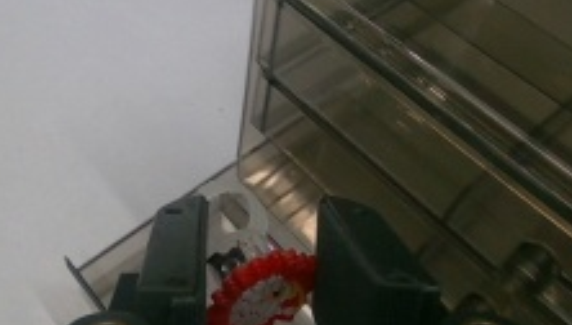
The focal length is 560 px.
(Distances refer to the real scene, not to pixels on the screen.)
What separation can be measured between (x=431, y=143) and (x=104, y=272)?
13.2 centimetres

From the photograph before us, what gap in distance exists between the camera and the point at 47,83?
263 mm

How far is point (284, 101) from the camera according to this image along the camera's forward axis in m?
0.193

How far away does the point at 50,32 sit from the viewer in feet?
0.929

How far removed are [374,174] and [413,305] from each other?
0.105 metres

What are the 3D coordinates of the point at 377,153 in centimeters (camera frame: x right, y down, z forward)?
(2.6, -0.2, 17.2)

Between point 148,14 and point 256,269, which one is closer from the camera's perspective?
point 256,269

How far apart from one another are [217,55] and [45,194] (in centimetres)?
11.4

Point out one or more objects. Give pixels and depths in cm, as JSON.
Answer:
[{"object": "small red toothed disc", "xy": [256, 292], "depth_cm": 9.4}]

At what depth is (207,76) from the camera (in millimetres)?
279

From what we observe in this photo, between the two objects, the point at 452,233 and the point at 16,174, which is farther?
the point at 16,174

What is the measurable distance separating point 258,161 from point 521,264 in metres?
0.109

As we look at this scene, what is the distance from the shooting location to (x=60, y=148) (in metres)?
0.242

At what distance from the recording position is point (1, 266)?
0.206 m

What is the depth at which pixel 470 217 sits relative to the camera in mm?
156

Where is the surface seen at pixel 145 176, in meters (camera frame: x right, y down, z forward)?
(-0.062, 0.006, 0.240)

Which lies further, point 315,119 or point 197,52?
point 197,52

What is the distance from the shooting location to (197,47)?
0.290 meters
